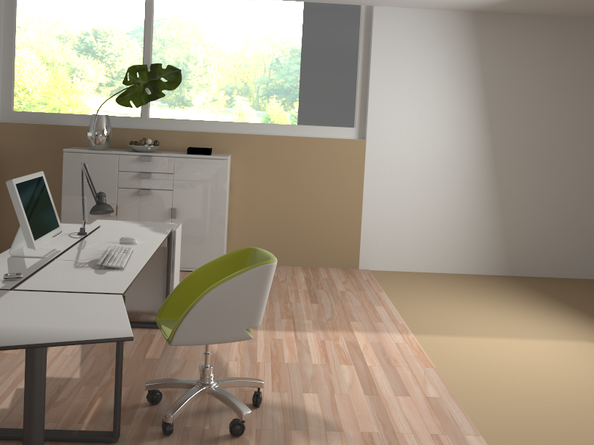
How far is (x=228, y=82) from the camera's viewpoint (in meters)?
6.28

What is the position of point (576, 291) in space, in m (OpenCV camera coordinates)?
(2.62, 0.64, 6.18)

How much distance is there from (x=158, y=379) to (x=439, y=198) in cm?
389

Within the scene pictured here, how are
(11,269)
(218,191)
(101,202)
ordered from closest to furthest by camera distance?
1. (11,269)
2. (101,202)
3. (218,191)

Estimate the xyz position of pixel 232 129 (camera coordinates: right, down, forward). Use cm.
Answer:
(-64, -93, 634)

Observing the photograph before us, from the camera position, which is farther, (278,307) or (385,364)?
(278,307)

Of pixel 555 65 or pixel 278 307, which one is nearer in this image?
pixel 278 307

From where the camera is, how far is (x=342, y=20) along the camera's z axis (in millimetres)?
6227

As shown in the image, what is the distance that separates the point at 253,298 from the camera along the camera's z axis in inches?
125

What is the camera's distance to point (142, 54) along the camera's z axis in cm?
618

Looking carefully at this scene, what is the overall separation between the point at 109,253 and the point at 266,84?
3.21 m

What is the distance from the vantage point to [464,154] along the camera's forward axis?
252 inches

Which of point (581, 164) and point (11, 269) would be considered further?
point (581, 164)

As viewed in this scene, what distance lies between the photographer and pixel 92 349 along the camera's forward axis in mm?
4118

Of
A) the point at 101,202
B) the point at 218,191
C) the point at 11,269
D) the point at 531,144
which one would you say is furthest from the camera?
the point at 531,144

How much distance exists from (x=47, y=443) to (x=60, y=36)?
4346 millimetres

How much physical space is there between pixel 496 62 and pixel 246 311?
431cm

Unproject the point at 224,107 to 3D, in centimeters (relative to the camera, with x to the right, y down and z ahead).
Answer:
(-73, -115, 632)

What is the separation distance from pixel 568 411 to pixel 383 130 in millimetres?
3360

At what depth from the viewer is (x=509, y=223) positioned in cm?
657

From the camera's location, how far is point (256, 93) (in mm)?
6311

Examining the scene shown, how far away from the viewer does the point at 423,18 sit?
242 inches

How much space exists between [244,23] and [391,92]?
161 centimetres
